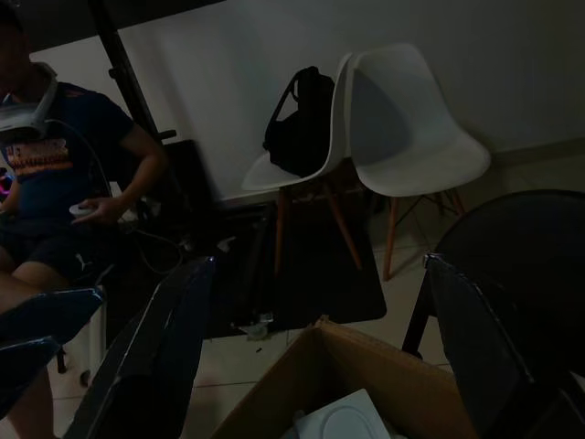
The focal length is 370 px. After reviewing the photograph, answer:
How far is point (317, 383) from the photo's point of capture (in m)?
0.482

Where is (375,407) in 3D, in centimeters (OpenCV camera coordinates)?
(9.8, 23.3, 44.2)

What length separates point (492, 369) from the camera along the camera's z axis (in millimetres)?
73

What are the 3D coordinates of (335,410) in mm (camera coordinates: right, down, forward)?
(52, 239, 448)

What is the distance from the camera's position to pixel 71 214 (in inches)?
41.73

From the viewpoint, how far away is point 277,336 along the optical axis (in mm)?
1197

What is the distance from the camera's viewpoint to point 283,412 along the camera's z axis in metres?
0.443

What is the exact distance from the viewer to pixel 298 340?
1.470 feet

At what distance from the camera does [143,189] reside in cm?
116.1

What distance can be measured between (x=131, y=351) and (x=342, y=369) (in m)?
0.448

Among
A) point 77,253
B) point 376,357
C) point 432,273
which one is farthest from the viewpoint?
point 77,253

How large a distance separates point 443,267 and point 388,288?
121.9 cm

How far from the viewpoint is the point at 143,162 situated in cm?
118.7

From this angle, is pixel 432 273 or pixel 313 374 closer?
pixel 432 273

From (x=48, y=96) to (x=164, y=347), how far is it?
3.959 ft

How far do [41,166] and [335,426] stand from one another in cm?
106.7

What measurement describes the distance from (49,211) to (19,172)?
157 mm

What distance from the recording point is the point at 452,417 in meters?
0.382

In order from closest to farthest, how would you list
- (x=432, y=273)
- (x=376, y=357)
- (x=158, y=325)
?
(x=158, y=325)
(x=432, y=273)
(x=376, y=357)

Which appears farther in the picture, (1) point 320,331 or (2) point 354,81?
(2) point 354,81

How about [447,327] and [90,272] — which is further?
[90,272]

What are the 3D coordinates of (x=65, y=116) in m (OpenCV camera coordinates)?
(-0.636, -0.268, 1.037)
